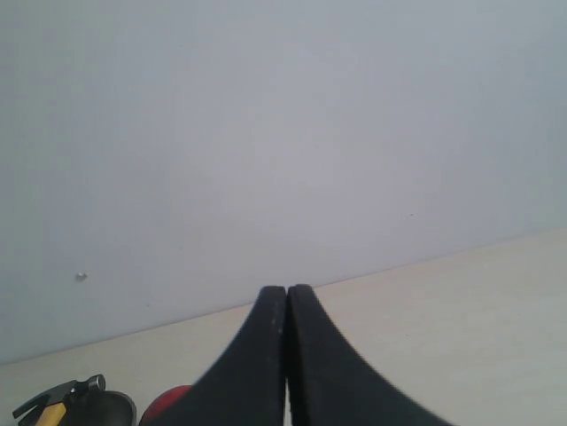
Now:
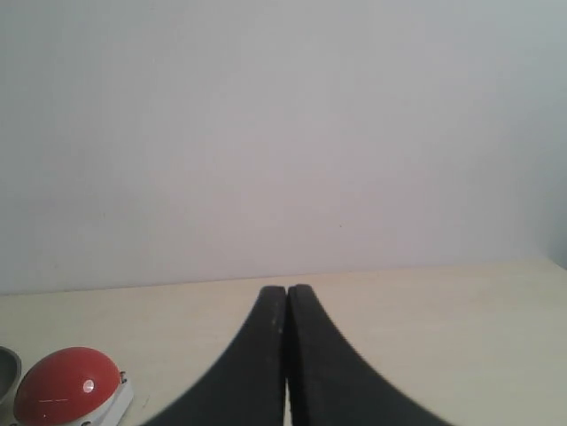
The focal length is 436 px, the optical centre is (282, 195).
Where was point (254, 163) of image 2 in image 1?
[310, 170]
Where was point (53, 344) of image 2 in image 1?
[160, 379]
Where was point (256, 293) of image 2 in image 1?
[339, 297]
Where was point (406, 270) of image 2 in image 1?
[493, 244]
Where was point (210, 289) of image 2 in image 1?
hidden
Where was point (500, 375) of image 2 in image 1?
out of view
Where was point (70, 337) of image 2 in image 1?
[174, 370]
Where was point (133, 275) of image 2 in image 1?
[218, 299]
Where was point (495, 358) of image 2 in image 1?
out of view
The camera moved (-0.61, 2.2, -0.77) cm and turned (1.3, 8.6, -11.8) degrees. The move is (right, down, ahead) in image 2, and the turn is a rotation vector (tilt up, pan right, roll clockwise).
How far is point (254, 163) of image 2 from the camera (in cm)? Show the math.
Match in image 1: (310, 170)
Lens distortion: small
Corrected for the turn = (310, 170) rotated by (-1.3, -8.6, 11.8) degrees = (248, 179)
Parallax in y = 179 − 163 = 16 px
Pixels from centre = 179 − 195 = -16 px
Depth = (focal length × move down − pixels from centre × move ahead) ÷ parallax = (436 × 2.2 − (-16) × (-0.77)) ÷ 16 = (959.2 − 12.32) ÷ 16 = 946.88 ÷ 16 = 59.2 cm
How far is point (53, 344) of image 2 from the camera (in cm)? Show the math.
Match in image 1: (160, 379)
Lens distortion: small
Corrected for the turn = (160, 379) rotated by (-1.3, -8.6, 11.8) degrees = (45, 365)
Parallax in y = 365 − 344 = 21 px
Pixels from centre = 365 − 195 = 170 px
Depth = (focal length × move down − pixels from centre × move ahead) ÷ parallax = (436 × 2.2 − 170 × (-0.77)) ÷ 21 = (959.2 − (-130.9)) ÷ 21 = 1090.1 ÷ 21 = 51.9 cm
